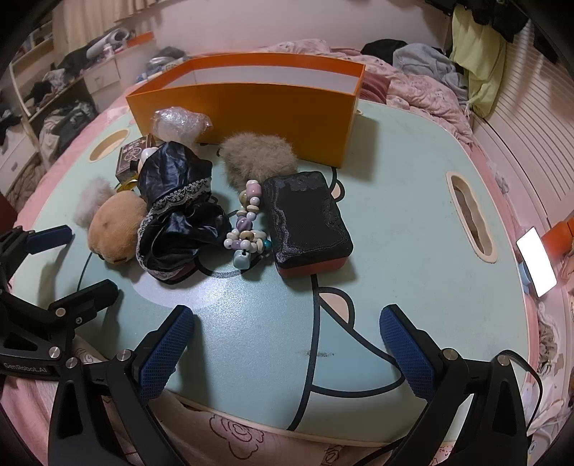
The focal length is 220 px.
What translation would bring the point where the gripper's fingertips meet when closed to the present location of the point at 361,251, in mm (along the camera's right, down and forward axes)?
(46, -32, 4)

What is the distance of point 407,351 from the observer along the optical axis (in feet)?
0.245

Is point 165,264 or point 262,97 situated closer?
point 165,264

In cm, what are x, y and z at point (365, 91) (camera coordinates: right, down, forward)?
(12.5, -24.5, 27.6)

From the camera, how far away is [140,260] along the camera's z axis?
108 millimetres

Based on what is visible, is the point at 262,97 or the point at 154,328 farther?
the point at 262,97

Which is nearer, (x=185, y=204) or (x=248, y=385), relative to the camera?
(x=248, y=385)

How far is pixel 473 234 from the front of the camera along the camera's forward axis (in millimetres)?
158

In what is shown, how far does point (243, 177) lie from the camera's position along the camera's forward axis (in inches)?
5.44

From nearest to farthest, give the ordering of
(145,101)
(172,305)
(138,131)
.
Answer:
(172,305) → (145,101) → (138,131)

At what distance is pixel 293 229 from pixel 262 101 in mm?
103

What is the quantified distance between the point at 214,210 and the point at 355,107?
4.75 inches

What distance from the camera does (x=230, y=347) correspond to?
4.09 inches

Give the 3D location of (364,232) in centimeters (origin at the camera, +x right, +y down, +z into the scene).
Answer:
(5.1, -0.7, 14.1)

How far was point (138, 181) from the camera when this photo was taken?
0.386 feet

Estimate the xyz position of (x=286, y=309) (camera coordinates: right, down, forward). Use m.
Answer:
(-0.001, 0.035, 0.115)

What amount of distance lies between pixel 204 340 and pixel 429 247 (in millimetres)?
158

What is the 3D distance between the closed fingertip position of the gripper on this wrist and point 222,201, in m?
0.087

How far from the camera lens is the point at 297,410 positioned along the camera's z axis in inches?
3.40

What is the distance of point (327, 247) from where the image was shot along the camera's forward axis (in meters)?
0.103

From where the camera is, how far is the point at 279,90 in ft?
0.410

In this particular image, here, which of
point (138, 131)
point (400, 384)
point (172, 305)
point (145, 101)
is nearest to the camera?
point (400, 384)

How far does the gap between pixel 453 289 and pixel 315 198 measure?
0.373 feet

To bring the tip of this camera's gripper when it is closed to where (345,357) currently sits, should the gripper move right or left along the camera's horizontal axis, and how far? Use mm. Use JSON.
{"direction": "right", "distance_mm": 29}

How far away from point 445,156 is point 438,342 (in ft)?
0.692

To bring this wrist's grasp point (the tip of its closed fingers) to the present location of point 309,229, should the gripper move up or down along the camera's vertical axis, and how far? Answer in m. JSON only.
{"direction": "up", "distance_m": 0.043}

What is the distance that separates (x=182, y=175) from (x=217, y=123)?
0.083 metres
